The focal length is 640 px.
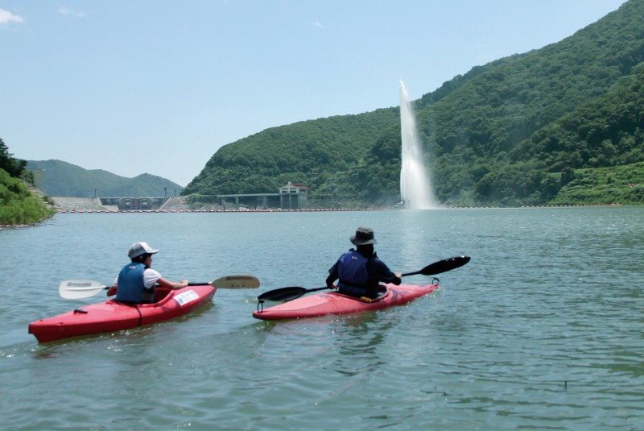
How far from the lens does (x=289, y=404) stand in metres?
9.24

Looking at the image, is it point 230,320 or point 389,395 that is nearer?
point 389,395

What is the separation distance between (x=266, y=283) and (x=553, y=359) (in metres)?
13.7

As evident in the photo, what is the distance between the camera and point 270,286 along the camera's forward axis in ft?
74.3

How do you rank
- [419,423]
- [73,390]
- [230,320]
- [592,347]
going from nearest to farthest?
[419,423]
[73,390]
[592,347]
[230,320]

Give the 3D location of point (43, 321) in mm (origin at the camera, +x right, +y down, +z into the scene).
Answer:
(-5702, 2156, 12992)

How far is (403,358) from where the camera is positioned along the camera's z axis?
38.6 ft

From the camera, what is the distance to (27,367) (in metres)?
11.4

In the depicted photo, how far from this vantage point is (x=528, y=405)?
9023mm

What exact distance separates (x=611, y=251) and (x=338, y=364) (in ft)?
82.2

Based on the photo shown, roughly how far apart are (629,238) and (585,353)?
31.8 metres

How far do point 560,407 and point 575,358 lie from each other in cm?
277

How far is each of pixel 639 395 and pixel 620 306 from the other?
25.1 feet

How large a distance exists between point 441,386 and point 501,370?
140 cm

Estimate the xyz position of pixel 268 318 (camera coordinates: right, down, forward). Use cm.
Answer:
(-122, 235, 1450)

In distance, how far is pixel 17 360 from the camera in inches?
473

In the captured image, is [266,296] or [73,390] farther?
[266,296]

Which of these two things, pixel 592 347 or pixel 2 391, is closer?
pixel 2 391

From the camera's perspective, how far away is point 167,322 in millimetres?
15266

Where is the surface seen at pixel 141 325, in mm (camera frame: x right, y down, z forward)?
(-4101, 2503, 14422)

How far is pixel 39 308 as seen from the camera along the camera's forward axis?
18047 millimetres

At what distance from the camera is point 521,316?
50.9 feet

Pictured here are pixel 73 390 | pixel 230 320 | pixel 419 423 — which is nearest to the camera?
pixel 419 423
